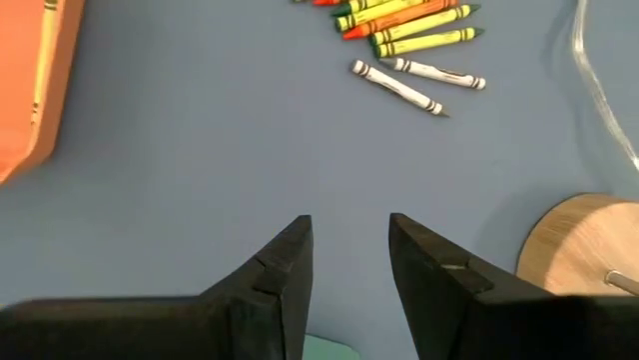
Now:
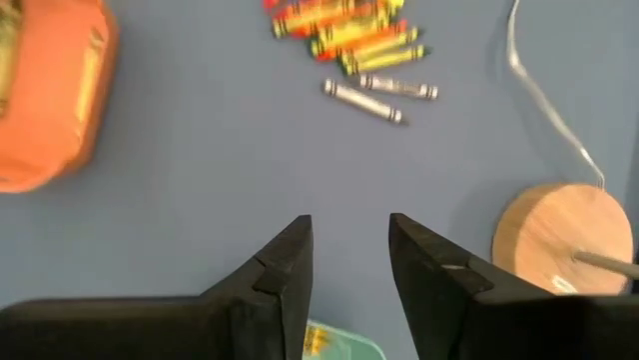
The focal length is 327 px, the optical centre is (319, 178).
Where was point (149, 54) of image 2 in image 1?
[128, 13]
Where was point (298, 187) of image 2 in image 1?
[310, 190]
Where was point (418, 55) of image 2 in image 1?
[468, 36]
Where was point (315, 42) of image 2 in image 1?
[343, 11]
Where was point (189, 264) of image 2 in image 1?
[179, 275]
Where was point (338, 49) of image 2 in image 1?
[372, 23]
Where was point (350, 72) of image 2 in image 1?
[385, 53]
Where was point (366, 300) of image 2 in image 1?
[377, 315]
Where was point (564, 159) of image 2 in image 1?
[611, 168]
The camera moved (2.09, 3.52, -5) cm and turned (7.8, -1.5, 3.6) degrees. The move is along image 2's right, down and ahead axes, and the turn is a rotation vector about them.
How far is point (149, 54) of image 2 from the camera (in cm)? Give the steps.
Match in image 1: (128, 13)
Lens distortion: small
With the camera's turn undone = (128, 13) rotated by (-7.8, 1.5, -3.6) degrees = (141, 78)
Shift in y = 78 − 54 = 24 px
Pixels from centre = 78 − 178 = -100 px
Depth = (focal length × move down − pixels from centre × move ahead) ÷ shift = (327 × 3.52 − (-100) × (-5)) ÷ 24 = (1151.04 − 500) ÷ 24 = 651.04 ÷ 24 = 27.1 cm
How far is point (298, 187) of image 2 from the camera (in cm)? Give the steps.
Match in image 1: (310, 190)
Lens distortion: small
With the camera's turn undone = (310, 190) rotated by (-7.8, 1.5, -3.6) degrees = (321, 235)
Shift in y = 235 − 187 = 48 px
Pixels from centre = 235 − 178 = 57 px
Depth = (focal length × move down − pixels from centre × move ahead) ÷ shift = (327 × 3.52 − 57 × (-5)) ÷ 48 = (1151.04 − (-285)) ÷ 48 = 1436.04 ÷ 48 = 29.9 cm
